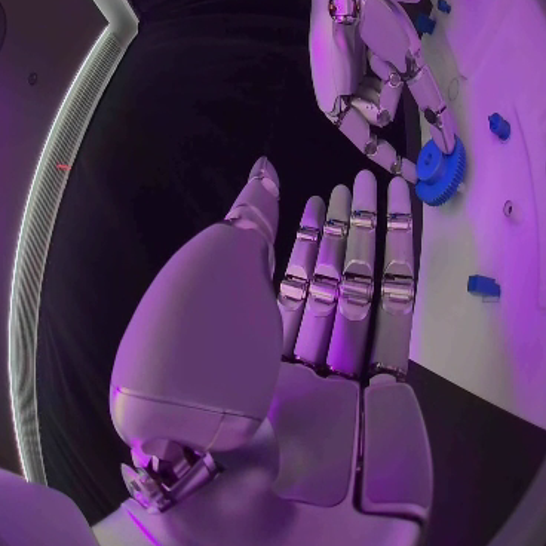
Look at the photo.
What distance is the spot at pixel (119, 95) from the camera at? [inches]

27.6in

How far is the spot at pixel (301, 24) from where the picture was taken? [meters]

0.559m

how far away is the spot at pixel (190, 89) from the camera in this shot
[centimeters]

60.0cm

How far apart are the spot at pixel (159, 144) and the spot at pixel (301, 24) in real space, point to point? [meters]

0.692m

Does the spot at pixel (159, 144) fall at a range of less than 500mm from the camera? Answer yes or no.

no

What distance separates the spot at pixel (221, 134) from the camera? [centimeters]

55.6cm

